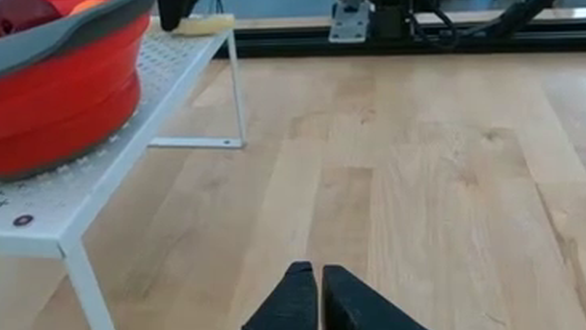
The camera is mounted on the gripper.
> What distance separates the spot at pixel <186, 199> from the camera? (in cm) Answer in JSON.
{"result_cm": 47.9}
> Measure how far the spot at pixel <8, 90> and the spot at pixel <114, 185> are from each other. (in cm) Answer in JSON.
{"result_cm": 7.7}
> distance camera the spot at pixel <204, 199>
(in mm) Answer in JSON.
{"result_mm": 477}
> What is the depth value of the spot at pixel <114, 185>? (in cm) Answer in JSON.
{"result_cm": 27.2}
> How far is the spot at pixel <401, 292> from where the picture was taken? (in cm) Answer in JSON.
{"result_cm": 36.6}
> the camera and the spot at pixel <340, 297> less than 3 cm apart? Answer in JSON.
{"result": false}
